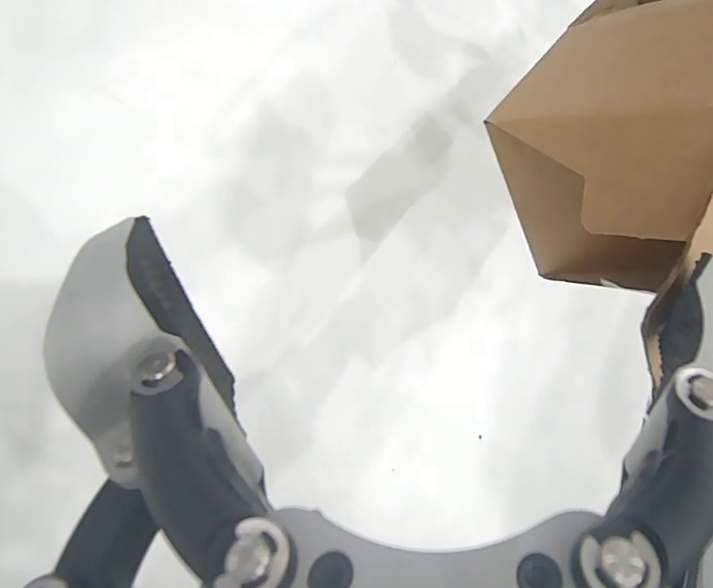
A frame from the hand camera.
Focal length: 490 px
1. Next, the distance between the spot at column 693, row 527 and the spot at column 475, row 537. Measure in mm. Just the number.
271
2. Which one is farther, camera-wise: the carton at pixel column 632, row 134 or the spot at column 365, row 454?
spot at column 365, row 454
3. What is the depth value of the spot at column 546, row 542? Measure in mm. Just the number.
61
4. Which one's further back, the spot at column 693, row 527 or the spot at column 212, row 207?
spot at column 212, row 207
5. What's the as-the-crow-flies distance from the spot at column 212, row 207 to the carton at pixel column 632, row 134? Measure in mm. Just the number.
176
6. Tell me the distance between the camera and the spot at column 485, row 360. Measure in mm. Just the number.
321
